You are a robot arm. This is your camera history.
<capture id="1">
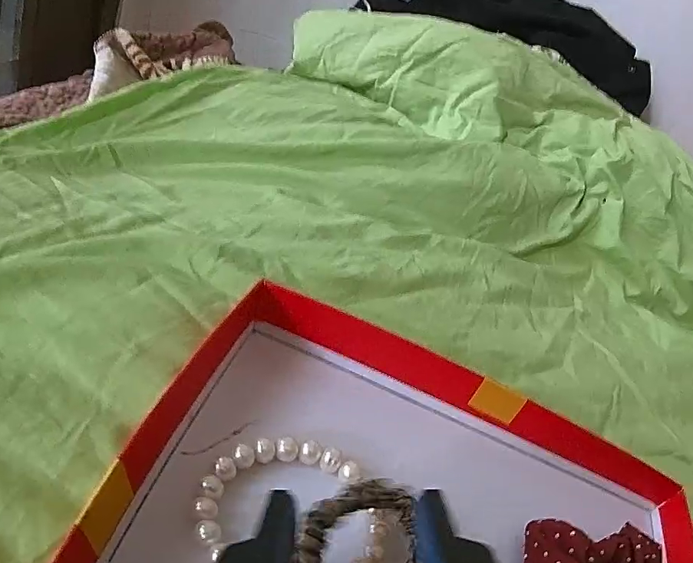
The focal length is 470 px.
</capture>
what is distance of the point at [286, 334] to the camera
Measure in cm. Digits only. 22.4
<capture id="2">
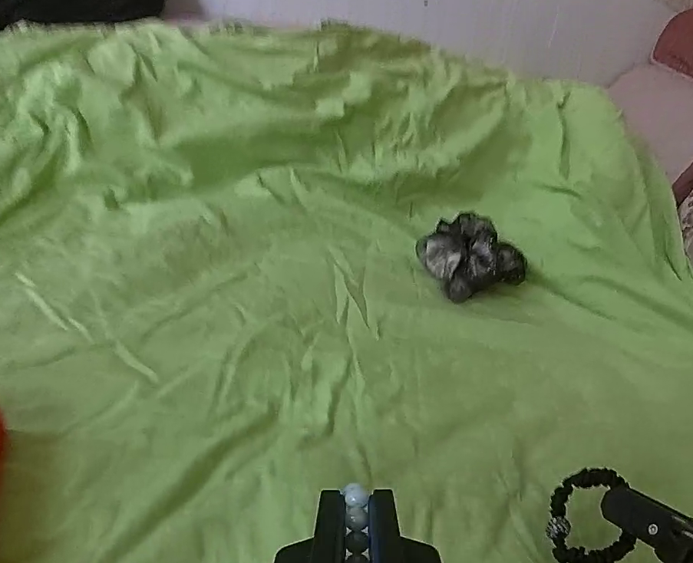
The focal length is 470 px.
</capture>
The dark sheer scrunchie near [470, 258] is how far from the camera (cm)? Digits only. 41.8
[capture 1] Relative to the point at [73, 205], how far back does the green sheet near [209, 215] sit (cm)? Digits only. 4.1
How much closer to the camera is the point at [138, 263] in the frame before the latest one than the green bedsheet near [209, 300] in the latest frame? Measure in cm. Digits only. 11.4
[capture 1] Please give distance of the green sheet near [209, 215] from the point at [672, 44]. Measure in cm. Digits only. 77.1
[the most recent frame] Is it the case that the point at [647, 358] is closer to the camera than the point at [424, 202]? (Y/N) Y.
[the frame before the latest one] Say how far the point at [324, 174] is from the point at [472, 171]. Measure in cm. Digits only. 13.2
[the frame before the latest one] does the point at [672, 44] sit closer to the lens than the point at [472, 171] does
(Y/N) N.
